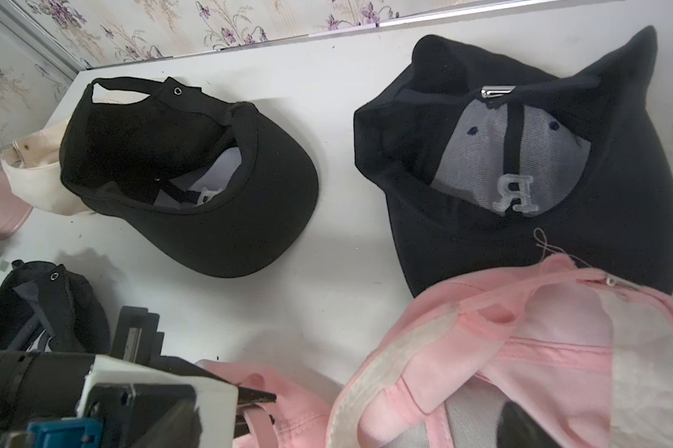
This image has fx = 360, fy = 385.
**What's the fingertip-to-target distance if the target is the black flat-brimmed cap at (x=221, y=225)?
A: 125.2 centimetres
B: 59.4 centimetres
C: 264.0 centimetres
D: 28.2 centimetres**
D

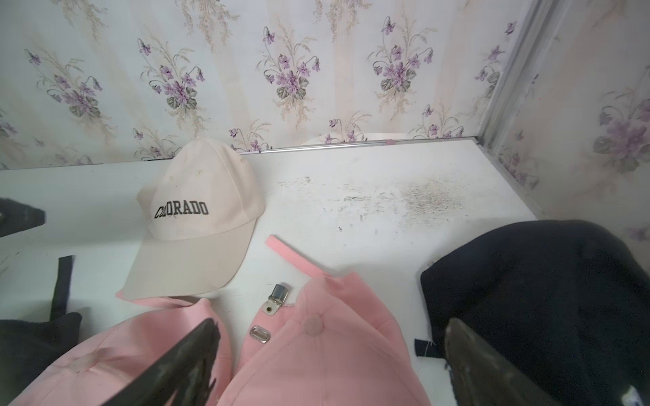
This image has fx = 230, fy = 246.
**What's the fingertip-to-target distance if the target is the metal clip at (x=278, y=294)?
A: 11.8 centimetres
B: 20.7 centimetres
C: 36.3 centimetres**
B

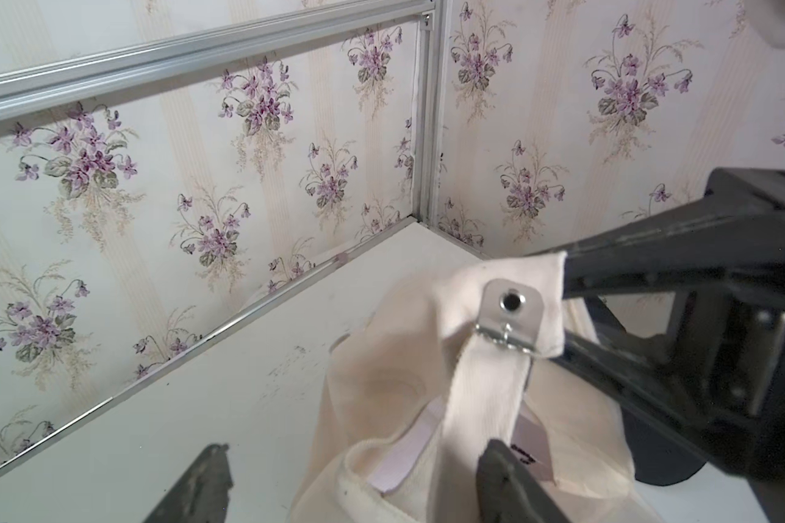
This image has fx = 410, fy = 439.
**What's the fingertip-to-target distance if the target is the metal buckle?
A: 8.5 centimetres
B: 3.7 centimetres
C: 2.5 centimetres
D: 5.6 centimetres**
D

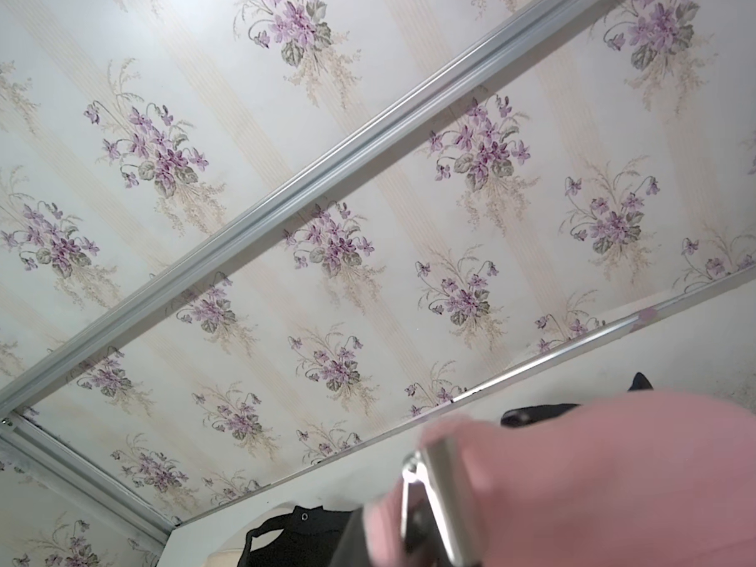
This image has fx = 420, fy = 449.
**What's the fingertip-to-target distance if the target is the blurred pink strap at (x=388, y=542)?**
1.5 centimetres.

